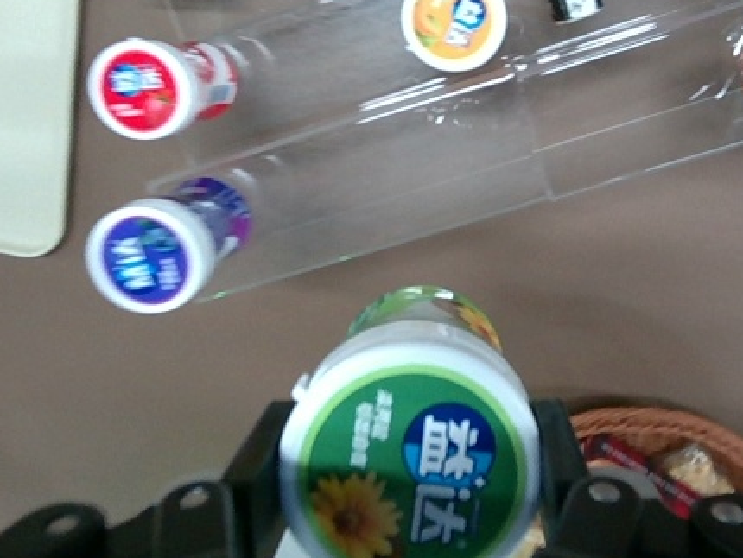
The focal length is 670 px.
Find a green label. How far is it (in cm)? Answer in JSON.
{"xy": [412, 479], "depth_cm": 13.2}
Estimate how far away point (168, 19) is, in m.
0.524
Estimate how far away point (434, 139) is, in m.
0.536
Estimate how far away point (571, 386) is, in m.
0.580
